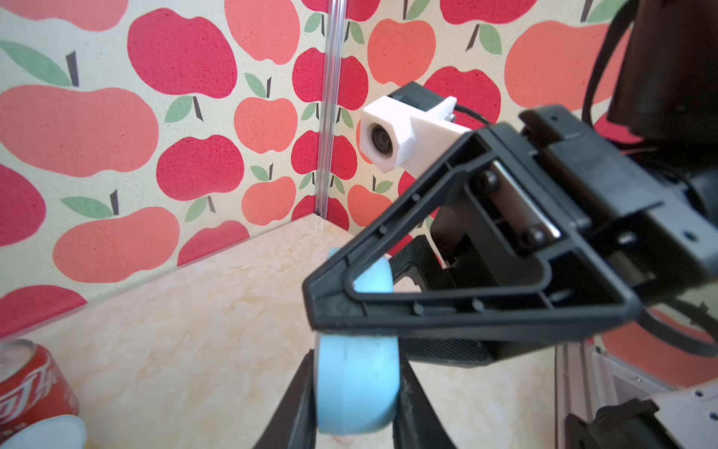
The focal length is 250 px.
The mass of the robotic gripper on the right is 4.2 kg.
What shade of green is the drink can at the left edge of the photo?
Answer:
It is not green; it is red.
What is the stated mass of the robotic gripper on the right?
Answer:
4.2 kg.
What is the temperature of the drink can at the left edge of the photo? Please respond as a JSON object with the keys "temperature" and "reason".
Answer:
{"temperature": null, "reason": "The temperature of the can cannot be determined from a photo."}
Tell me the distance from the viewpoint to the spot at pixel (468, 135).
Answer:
Looking through the camera, the spot at pixel (468, 135) is about 10.3 centimetres away.
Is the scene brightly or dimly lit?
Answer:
Brightly lit.
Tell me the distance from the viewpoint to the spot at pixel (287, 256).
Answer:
The photo places the spot at pixel (287, 256) at a depth of 64.7 centimetres.
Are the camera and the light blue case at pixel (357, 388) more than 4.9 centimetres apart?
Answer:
Yes
